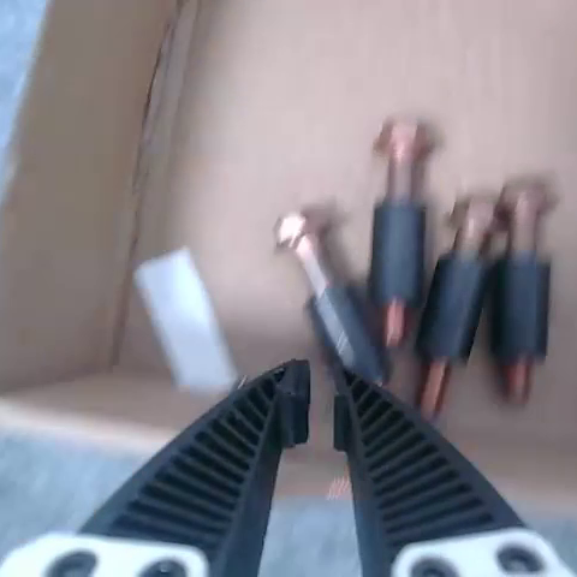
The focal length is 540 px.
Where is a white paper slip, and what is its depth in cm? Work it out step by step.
Pixel: (171, 287)
Endpoints: (159, 337), (214, 315)
Span in the image = √((214 − 159)² + (337 − 315)²) = 59 px
Physical span ≈ 2.0 cm
Depth = focal length × physical span / span in the image = 540 × 2.0 / 59 = 18.3 cm
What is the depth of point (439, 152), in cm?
19.5
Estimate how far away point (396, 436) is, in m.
0.108
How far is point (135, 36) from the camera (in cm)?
16.6
